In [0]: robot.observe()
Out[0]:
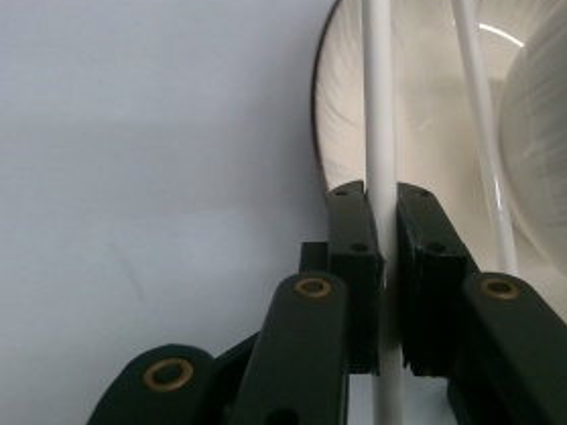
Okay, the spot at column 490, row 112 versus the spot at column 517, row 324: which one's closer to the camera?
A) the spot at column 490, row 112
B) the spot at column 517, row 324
B
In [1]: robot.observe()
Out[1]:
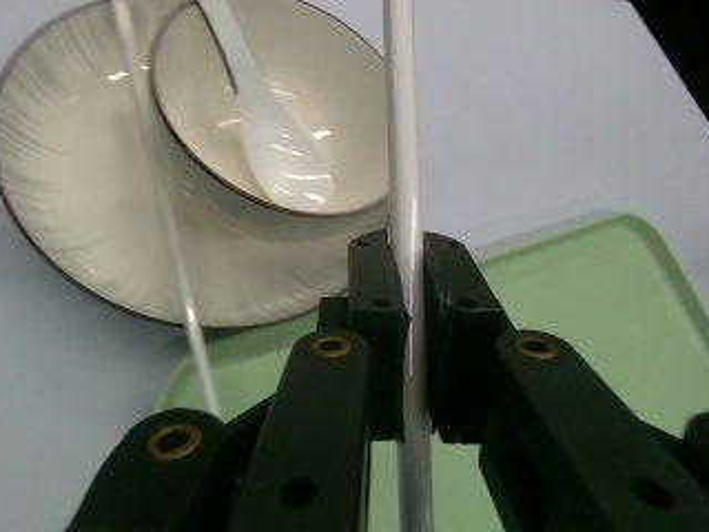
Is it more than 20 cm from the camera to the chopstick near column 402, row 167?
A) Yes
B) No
B
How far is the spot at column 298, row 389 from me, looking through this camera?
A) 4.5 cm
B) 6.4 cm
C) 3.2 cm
B
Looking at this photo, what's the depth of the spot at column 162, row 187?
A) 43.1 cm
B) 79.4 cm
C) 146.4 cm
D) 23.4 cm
D
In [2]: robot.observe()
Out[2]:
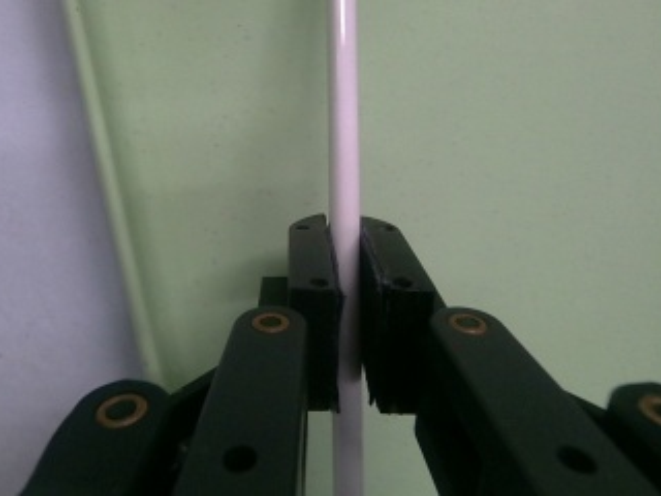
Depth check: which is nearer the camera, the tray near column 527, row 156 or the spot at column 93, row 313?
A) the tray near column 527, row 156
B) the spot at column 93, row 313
B
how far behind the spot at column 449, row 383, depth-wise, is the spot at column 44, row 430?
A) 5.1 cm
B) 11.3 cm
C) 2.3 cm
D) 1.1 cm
C
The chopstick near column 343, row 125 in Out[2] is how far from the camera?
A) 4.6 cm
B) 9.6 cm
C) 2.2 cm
B
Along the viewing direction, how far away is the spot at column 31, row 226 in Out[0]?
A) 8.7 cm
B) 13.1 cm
B
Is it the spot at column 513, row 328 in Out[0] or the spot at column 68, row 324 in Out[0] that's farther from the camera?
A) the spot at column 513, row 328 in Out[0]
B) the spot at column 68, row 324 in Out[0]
B
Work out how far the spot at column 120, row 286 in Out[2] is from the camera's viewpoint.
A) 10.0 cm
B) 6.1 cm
A
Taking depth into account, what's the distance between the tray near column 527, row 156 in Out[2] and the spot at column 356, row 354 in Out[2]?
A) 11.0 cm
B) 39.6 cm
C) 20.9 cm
A
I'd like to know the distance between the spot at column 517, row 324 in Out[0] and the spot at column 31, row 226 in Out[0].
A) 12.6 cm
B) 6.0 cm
A
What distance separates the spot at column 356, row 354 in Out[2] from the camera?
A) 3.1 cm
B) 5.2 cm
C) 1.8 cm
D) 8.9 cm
D
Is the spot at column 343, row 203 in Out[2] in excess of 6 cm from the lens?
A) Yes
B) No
A
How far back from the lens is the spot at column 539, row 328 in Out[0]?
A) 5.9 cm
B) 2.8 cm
A
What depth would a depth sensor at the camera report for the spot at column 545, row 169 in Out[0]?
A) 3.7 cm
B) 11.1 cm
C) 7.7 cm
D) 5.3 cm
B
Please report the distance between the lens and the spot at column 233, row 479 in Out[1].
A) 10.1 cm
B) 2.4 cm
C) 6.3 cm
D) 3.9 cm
C
